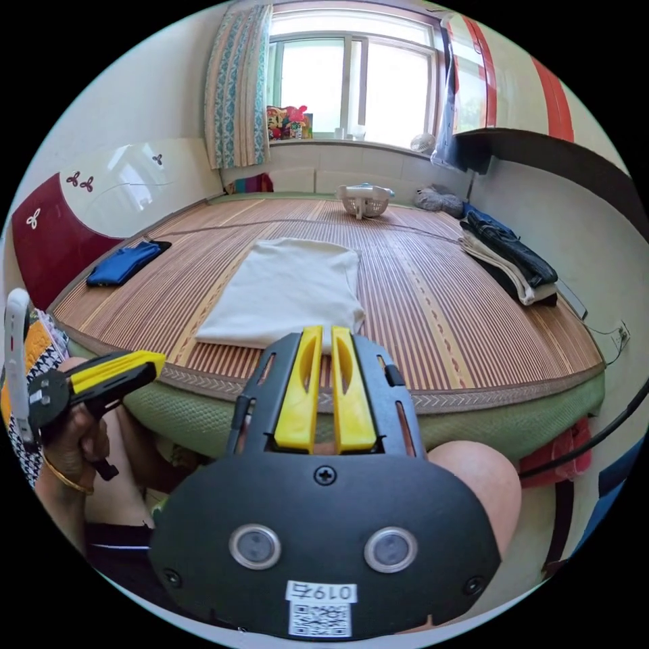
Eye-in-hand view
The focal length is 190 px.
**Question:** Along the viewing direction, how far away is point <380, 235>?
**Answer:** About 61 centimetres

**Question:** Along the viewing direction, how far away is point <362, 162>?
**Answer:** About 123 centimetres

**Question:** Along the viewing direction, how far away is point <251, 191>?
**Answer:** About 141 centimetres

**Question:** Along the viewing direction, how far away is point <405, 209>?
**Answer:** About 111 centimetres

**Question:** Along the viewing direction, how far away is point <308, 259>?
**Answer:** About 41 centimetres

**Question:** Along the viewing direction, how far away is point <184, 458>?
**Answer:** About 38 centimetres

